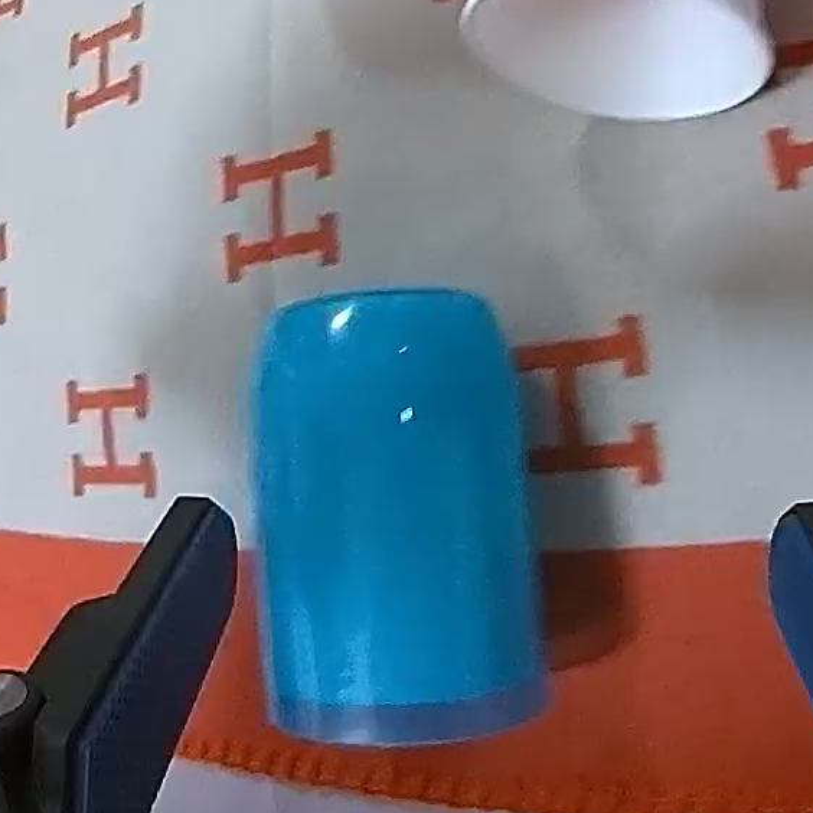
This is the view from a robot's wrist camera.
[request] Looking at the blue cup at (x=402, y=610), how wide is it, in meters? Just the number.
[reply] 0.065
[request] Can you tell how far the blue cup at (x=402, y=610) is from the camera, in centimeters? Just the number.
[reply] 18.7
